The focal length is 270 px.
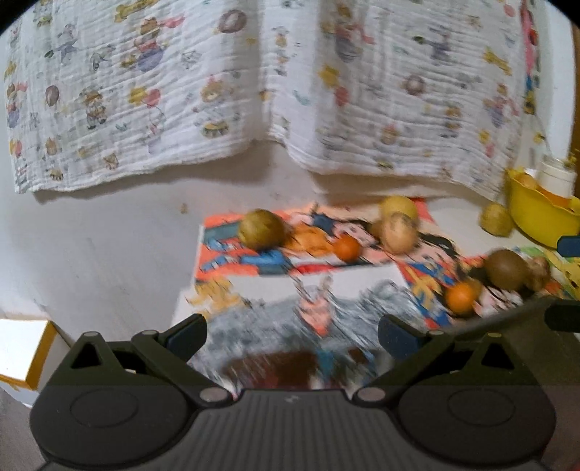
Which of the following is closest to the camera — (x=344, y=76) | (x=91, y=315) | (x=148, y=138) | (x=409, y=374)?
(x=409, y=374)

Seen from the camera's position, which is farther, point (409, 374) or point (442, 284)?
point (442, 284)

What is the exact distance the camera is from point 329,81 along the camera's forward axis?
0.26 meters

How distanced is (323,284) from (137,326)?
0.50 metres

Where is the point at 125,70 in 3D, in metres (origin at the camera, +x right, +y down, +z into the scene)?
(-0.235, -0.253, 0.257)

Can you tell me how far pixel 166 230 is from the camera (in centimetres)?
42.2

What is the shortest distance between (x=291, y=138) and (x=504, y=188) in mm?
460

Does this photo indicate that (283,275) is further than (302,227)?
No

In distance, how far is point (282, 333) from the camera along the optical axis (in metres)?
0.24

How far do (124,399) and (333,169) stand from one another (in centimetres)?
32.4

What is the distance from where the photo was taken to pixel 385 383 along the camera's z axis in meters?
0.07

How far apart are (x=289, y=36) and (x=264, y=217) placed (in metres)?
0.23

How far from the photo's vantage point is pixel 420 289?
281 mm

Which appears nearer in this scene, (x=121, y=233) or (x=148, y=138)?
(x=148, y=138)

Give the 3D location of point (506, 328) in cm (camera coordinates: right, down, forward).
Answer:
(23.8, 8.6, 22.0)

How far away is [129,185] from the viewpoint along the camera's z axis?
36.7 centimetres

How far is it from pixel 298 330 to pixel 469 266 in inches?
10.05

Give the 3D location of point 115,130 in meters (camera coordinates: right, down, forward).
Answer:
(-0.261, -0.179, 0.303)

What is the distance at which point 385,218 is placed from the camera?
0.34 m

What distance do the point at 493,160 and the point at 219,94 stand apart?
1.531 feet

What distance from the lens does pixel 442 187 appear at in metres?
0.42

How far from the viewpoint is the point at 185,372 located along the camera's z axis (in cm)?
6.9

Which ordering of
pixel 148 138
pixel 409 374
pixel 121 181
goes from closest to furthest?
pixel 409 374 < pixel 148 138 < pixel 121 181
